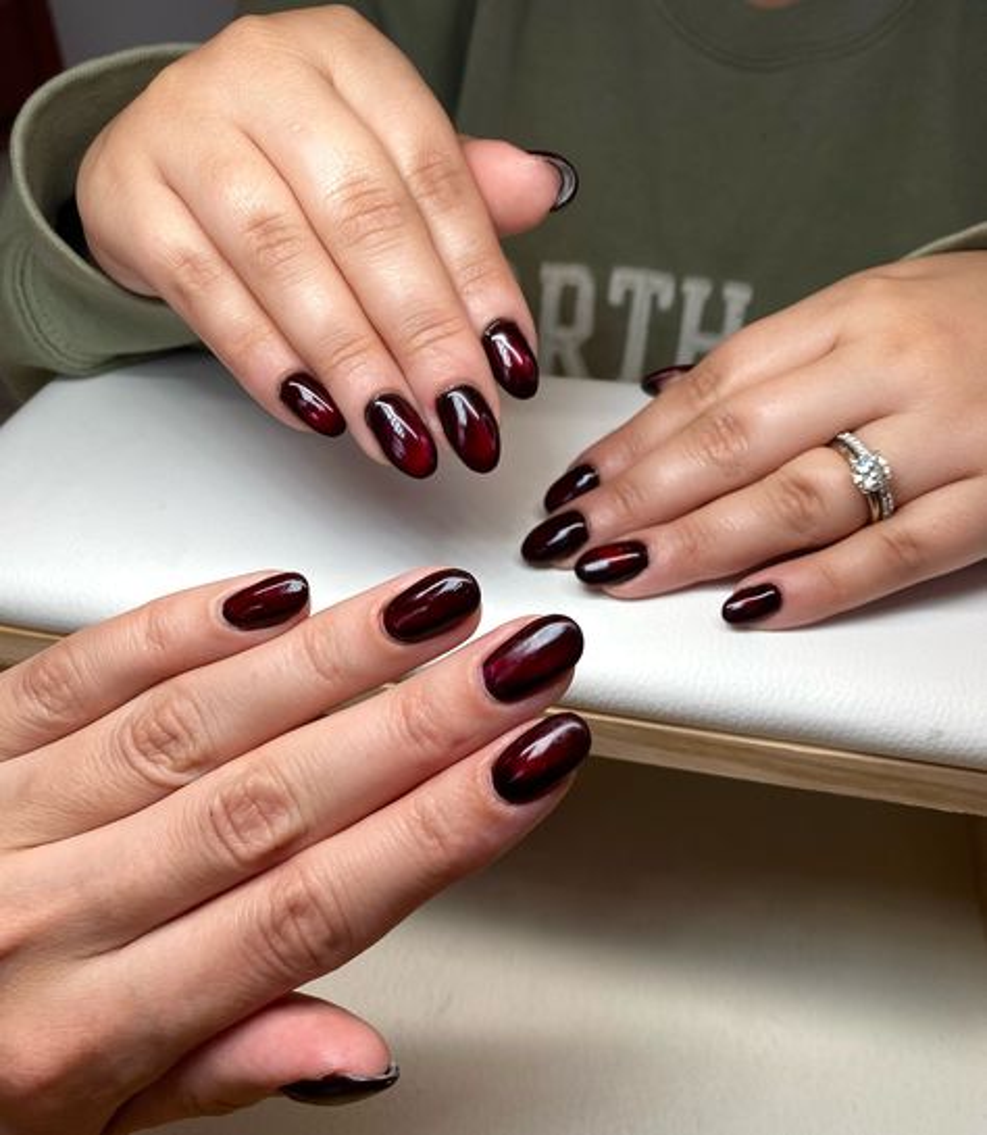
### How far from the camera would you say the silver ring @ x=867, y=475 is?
about 12.9 inches

